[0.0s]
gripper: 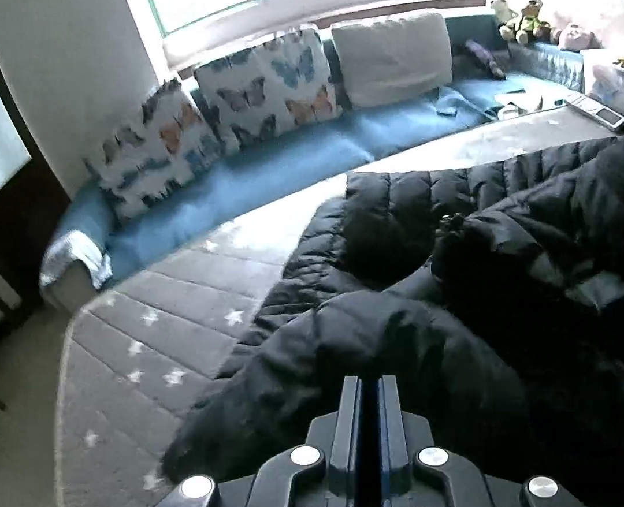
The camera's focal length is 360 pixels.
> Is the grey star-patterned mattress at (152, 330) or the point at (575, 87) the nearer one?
the grey star-patterned mattress at (152, 330)
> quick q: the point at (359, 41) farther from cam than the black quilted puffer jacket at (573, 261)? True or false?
true
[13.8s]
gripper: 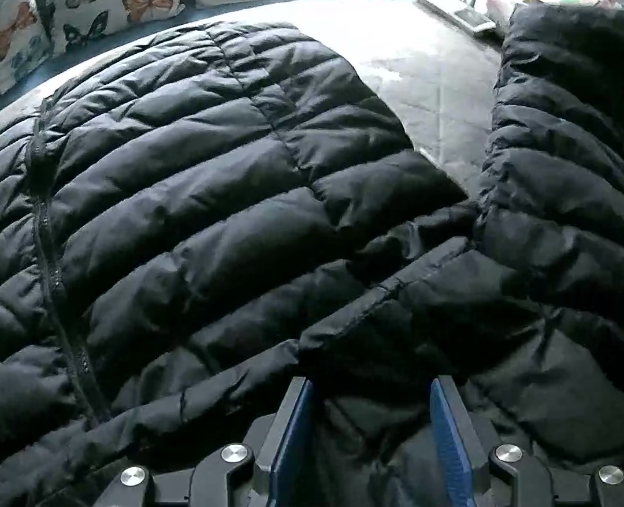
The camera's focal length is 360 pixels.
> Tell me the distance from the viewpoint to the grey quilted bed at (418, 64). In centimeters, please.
41.9 cm
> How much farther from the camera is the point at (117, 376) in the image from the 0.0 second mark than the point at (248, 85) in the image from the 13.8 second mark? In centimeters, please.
18.9 cm
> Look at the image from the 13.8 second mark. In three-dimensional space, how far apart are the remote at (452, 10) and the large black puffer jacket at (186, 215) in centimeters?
64.1 cm
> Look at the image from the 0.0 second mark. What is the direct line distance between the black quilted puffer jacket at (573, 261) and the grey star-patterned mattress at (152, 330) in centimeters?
50.2 cm
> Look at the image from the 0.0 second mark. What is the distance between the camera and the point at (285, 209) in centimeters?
56.9 cm
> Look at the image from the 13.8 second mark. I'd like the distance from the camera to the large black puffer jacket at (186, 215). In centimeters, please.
17.7 cm
